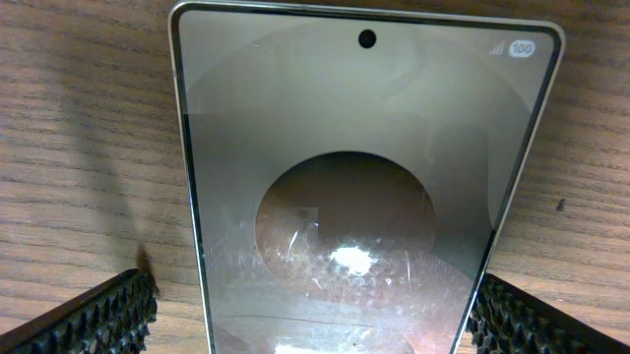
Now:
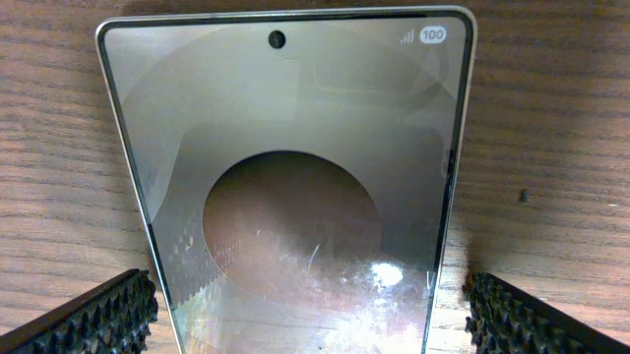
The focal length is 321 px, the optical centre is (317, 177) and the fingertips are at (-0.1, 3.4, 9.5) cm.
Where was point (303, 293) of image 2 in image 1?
[347, 292]
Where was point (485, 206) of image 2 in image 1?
[525, 214]
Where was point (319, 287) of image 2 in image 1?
[364, 286]
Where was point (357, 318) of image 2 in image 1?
[396, 316]
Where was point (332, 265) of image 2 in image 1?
[381, 266]
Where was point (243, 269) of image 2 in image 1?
[290, 266]
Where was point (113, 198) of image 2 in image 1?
[152, 188]
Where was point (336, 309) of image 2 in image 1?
[376, 308]
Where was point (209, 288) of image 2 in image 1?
[249, 284]
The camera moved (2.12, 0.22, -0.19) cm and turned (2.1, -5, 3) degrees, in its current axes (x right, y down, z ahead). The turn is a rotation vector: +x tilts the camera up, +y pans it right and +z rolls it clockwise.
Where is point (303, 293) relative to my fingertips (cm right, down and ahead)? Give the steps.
Match in image 1: (347, 292)
Lens distortion: small
Corrected for the turn = (347, 292) rotated by (-2.1, 5, -3) degrees = (383, 305)
Parallax in x = 383 − 303 = 80 px
Pixels from centre = 383 − 317 = 66 px
Depth = (focal length × move right − pixels from centre × move ahead) ÷ parallax = (321 × 2.12 − 66 × (-0.19)) ÷ 80 = (680.52 − (-12.54)) ÷ 80 = 693.06 ÷ 80 = 8.7 cm
Right of the camera = (x − centre x) × depth ÷ focal length = (303 − 317) × 8.7 ÷ 321 = -0.4 cm
Down from the camera = (y − centre y) × depth ÷ focal length = (293 − 177) × 8.7 ÷ 321 = 3.1 cm
From the fingertips = (right, down, depth) − fingertips = (-0.4, 3.1, 8.7) − (-0.1, 3.4, 9.5) = (-0.3, -0.3, -0.8) cm
Between the fingers? yes
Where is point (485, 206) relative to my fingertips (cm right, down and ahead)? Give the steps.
Match in image 1: (525, 214)
Lens distortion: small
Corrected for the turn = (525, 214) rotated by (-2.1, 5, -3) degrees = (570, 216)
Parallax in x = 570 − 485 = 85 px
Pixels from centre = 570 − 317 = 253 px
Depth = (focal length × move right − pixels from centre × move ahead) ÷ parallax = (321 × 2.12 − 253 × (-0.19)) ÷ 85 = (680.52 − (-48.07)) ÷ 85 = 728.59 ÷ 85 = 8.6 cm
Right of the camera = (x − centre x) × depth ÷ focal length = (485 − 317) × 8.6 ÷ 321 = 4.5 cm
Down from the camera = (y − centre y) × depth ÷ focal length = (206 − 177) × 8.6 ÷ 321 = 0.8 cm
From the fingertips = (right, down, depth) − fingertips = (4.5, 0.8, 8.6) − (-0.1, 3.4, 9.5) = (4.6, -2.6, -0.9) cm
Between the fingers? no
